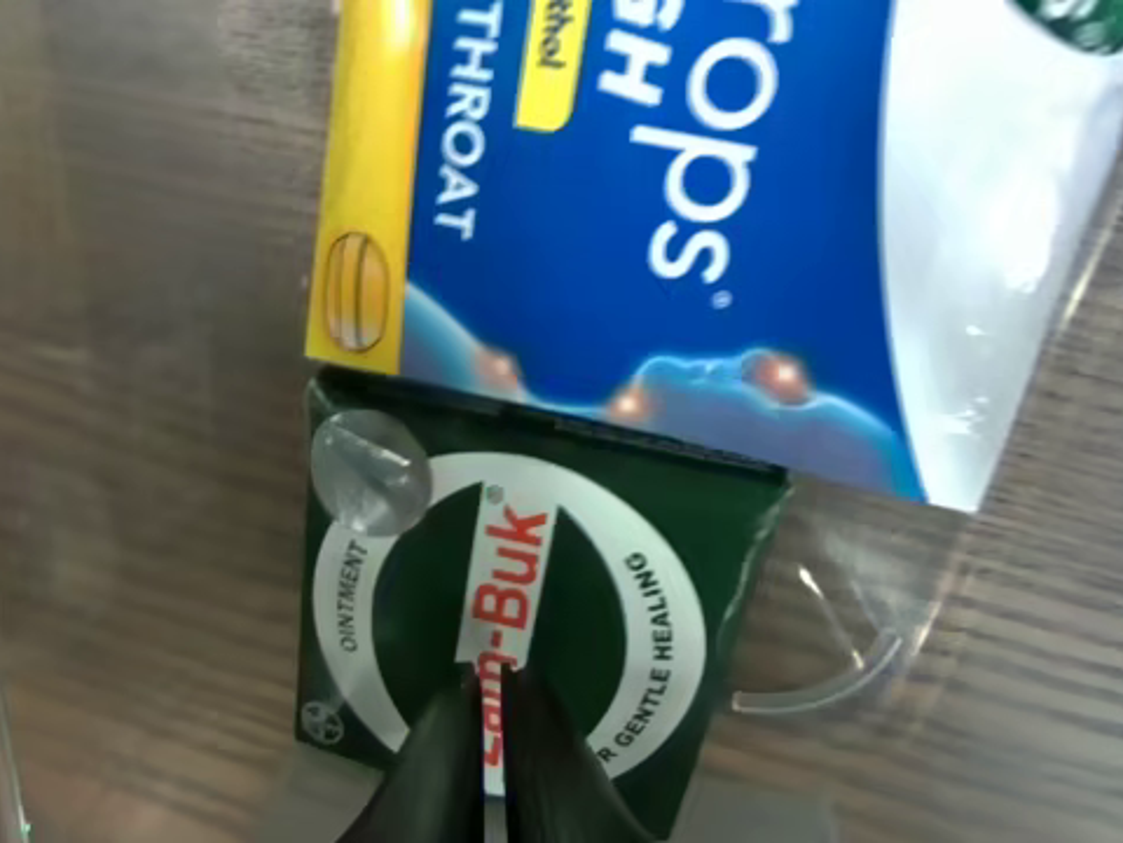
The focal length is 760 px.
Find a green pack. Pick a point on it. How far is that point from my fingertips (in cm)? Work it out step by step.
Where the fingertips would meet: at (508, 698), depth ≈ 9.5 cm
Green pack: at (572, 570), depth ≈ 9.7 cm
Forward = object depth − fingertip depth = 9.7 − 9.5 = 0.2 cm
Right of the fingertips ≈ 0.8 cm
Down from the fingertips ≈ -1.6 cm
Total distance = √(forward² + right² + down²) = √(0.2² + 0.8² + (-1.6)²) = 1.8 cm
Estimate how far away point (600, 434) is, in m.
0.09
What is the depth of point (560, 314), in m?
0.08
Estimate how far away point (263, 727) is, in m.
0.16
